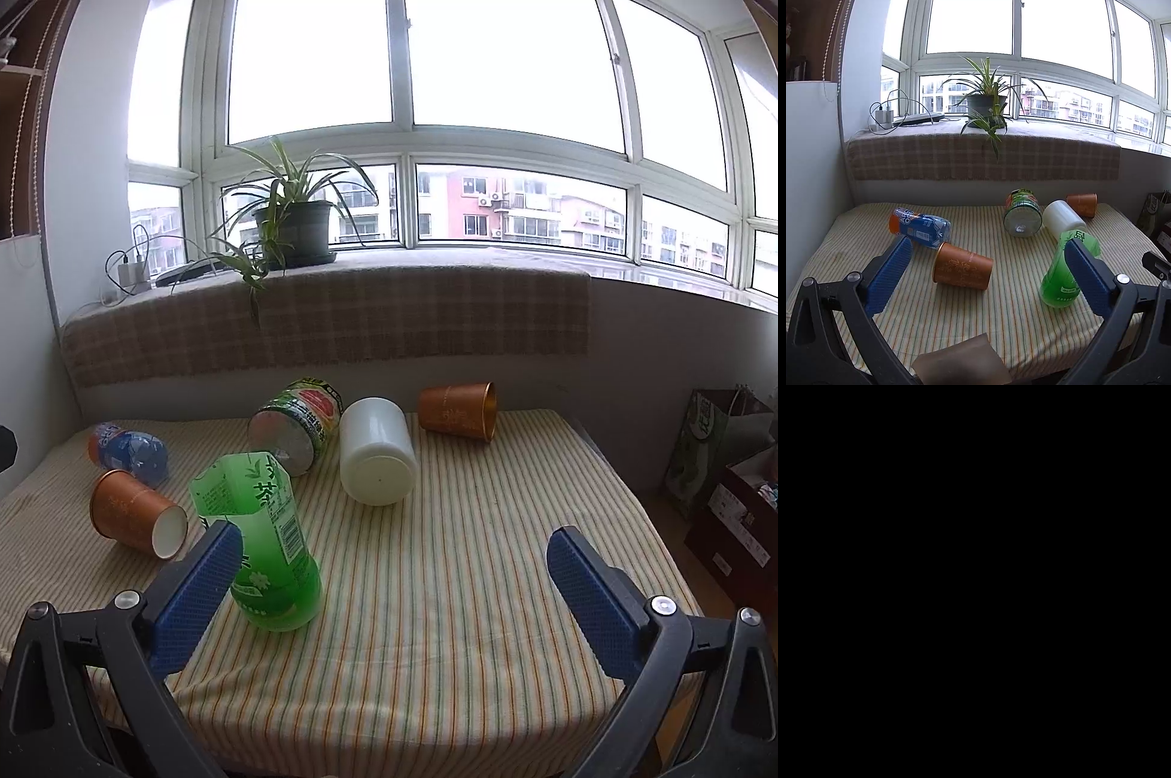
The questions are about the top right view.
Query: Tell me the distance from the viewpoint to the blue bottle at [918, 226]. I need it in inches.
Result: 13
Query: For the log: distance between the blue bottle at [918, 226] and the spot at [1057, 292], in inches?
Result: 10
Query: Measure the spot at [1122, 167] to the spot at [1063, 161], straight line. I need it in inches.
Result: 11
Query: I want to know how far the spot at [1063, 161] is from the camera. I need it in inches.
Result: 21
Query: Depth check: which is nearer the camera, the spot at [1122, 167] or the spot at [1004, 258]?
Result: spot at [1004, 258]
